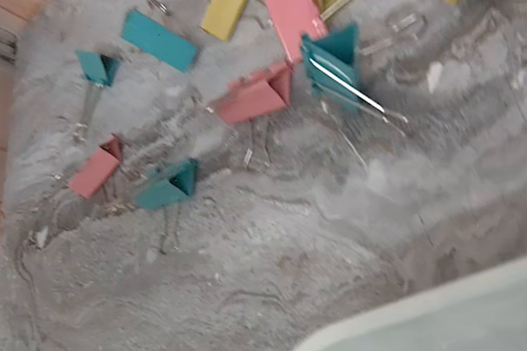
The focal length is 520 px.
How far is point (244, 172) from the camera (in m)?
0.319
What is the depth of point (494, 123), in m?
0.217
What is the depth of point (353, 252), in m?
0.251
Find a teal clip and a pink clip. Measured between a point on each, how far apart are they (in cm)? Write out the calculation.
Teal clip: at (145, 33), depth ≈ 38.0 cm
Pink clip: at (104, 161), depth ≈ 43.1 cm
Offset across the image ≈ 9.8 cm
Depth offset = 43.1 − 38.0 = 5.1 cm
Straight-line distance = √(offset across the image² + depth offset²) = √(9.8² + 5.1²) = 11.0 cm
